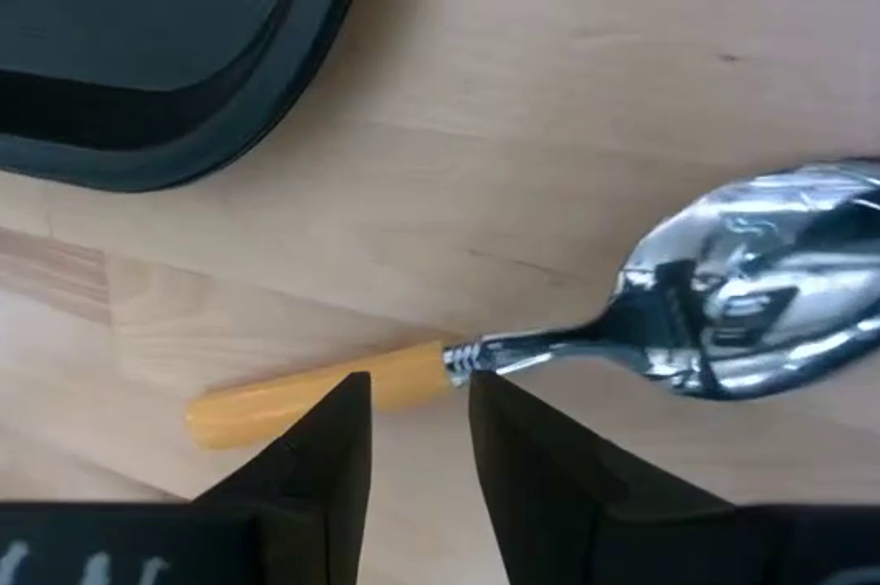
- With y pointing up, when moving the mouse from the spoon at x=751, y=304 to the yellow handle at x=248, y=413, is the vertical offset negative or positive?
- negative
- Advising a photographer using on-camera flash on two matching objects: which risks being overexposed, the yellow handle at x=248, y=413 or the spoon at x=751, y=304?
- the spoon
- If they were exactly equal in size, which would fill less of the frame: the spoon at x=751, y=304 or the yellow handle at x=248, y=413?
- the yellow handle
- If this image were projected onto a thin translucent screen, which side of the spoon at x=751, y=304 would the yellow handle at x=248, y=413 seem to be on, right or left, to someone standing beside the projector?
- left
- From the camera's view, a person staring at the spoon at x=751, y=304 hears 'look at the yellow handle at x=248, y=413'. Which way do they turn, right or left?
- left
